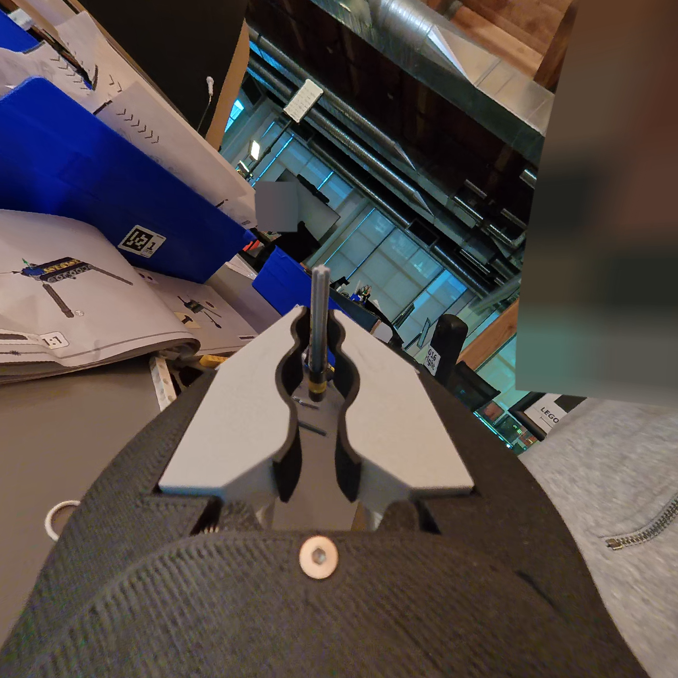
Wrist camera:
Question: Please verify whether the lens is less than 60 centimeters from point (53, 10). Return a boolean.
Answer: True

Question: Please verify whether the lens is less than 9.9 centimeters from point (632, 527). Return a boolean.
Answer: False

Question: Please verify whether the lens is less than 300 centimeters from point (405, 164). Return a boolean.
Answer: False

Question: Please verify whether the lens is less than 20 centimeters from point (300, 366). Return a boolean.
Answer: True

Question: Please verify whether the lens is less than 20 centimeters from point (480, 440). Return a boolean.
Answer: True

Question: Please verify whether the lens is less than 400 centimeters from point (528, 110). Return a boolean.
Answer: True

Question: So how far away from us is point (74, 278) in this picture? A rough figure will do.
Answer: 20 centimeters.

